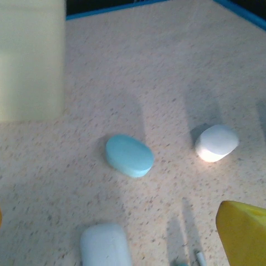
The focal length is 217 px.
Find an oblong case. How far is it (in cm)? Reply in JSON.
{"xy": [103, 244], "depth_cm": 19.7}
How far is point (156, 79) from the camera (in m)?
0.375
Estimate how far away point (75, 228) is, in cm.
22.1
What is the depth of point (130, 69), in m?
0.383
